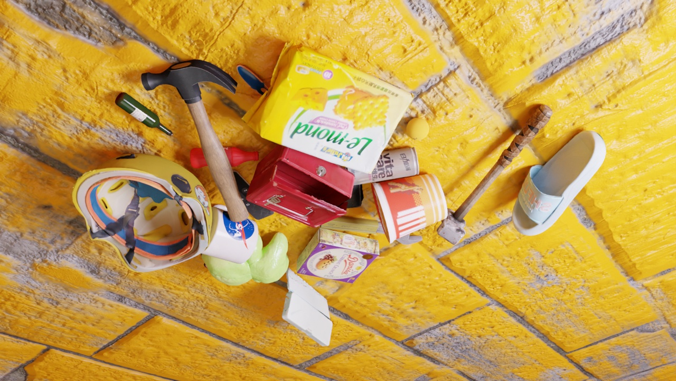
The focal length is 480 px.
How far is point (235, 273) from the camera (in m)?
1.010
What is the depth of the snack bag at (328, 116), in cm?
78.0
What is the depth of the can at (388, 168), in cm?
91.4
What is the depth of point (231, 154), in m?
0.855
